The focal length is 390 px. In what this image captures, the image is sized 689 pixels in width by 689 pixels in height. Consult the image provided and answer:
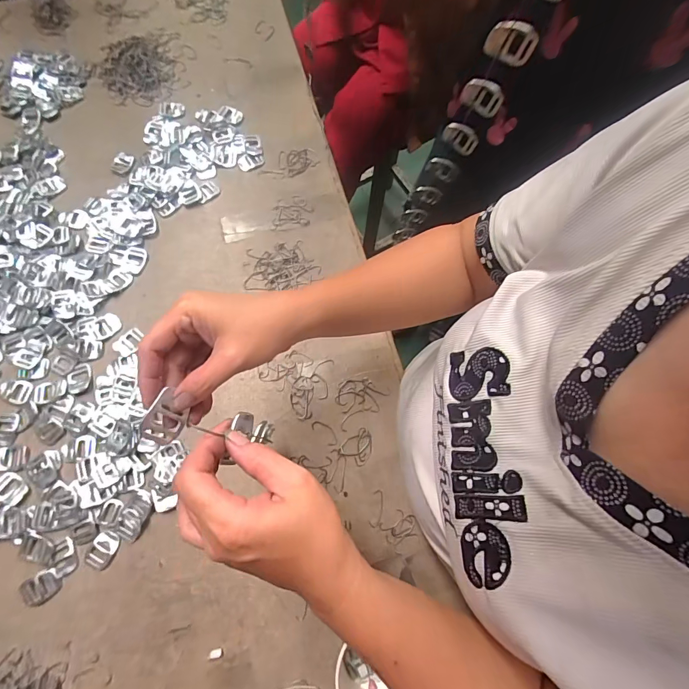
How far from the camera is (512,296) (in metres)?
0.272

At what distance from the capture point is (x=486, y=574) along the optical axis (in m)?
0.241

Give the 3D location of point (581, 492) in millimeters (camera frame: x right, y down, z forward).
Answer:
(125, 78, 207)

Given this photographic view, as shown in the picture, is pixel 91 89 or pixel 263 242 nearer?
pixel 263 242

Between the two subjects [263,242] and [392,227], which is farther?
[392,227]

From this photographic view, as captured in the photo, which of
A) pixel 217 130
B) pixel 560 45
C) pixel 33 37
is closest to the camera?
pixel 560 45

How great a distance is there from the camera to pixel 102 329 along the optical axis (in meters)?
0.514

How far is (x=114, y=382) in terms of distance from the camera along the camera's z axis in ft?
1.601

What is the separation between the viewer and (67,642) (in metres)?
0.413

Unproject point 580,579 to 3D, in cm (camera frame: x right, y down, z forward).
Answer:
(12.0, 11.9, 19.9)

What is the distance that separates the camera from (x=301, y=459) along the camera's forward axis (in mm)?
478

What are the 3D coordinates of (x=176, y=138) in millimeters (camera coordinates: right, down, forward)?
(-264, -323, 606)

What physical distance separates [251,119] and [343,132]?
0.754ft

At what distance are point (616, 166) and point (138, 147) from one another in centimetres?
64.6

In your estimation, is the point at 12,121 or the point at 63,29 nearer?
the point at 12,121

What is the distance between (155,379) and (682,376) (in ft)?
0.973

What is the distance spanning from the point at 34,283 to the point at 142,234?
15.1 centimetres

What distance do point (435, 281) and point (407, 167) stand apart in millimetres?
1150

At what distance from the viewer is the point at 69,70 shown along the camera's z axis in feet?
2.093

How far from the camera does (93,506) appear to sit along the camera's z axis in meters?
0.447

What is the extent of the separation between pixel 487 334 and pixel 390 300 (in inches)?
3.70

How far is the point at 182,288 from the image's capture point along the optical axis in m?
0.534

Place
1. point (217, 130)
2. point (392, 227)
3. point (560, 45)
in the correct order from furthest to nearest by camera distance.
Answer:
point (392, 227) → point (217, 130) → point (560, 45)
